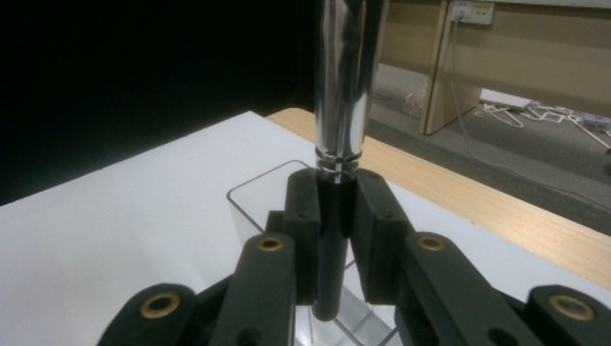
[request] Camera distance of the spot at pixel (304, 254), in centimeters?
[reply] The spot at pixel (304, 254) sits 7.3 centimeters from the camera.
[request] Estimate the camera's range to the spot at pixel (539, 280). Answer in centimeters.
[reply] From the lens, the spot at pixel (539, 280) is about 25.9 centimeters away.
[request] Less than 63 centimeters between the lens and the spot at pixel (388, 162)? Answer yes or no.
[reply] yes
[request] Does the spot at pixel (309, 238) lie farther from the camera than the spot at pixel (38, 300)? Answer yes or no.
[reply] no
